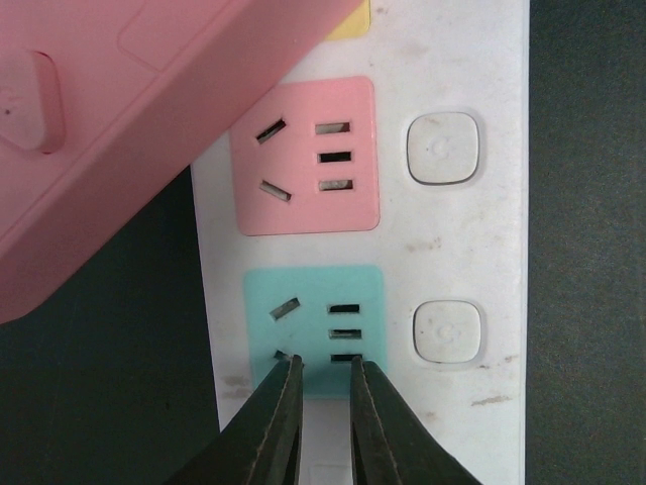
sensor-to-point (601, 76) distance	10.6 centimeters
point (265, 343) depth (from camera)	9.2 centimeters
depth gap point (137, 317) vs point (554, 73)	2.8 centimeters
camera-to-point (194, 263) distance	13.1 centimeters
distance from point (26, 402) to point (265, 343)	11.8 centimeters
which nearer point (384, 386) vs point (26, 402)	point (384, 386)
